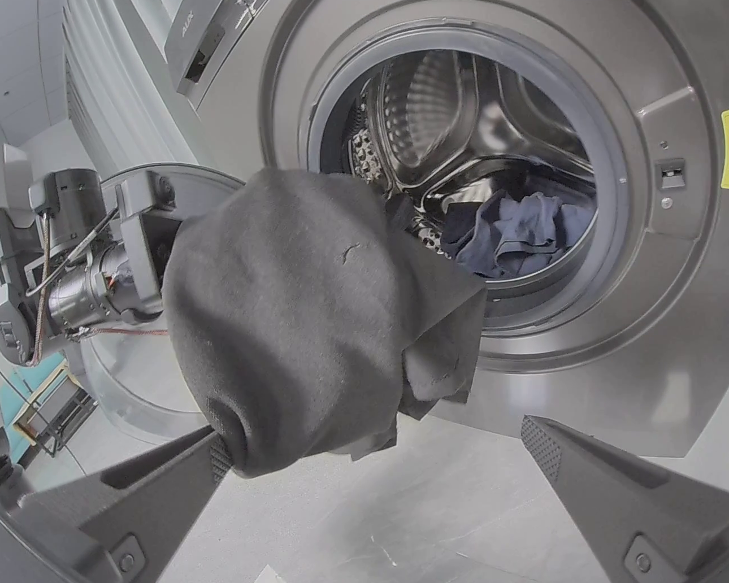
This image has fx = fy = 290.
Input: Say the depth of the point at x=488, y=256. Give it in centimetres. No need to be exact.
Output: 43 centimetres
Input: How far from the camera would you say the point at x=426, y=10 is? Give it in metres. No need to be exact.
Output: 0.15 metres
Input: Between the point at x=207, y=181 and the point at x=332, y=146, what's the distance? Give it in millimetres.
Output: 157 millimetres
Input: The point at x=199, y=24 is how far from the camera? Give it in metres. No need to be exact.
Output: 0.23 metres
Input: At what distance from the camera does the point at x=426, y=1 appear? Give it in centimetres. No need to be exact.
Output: 14 centimetres
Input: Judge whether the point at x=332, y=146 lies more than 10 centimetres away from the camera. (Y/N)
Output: Y
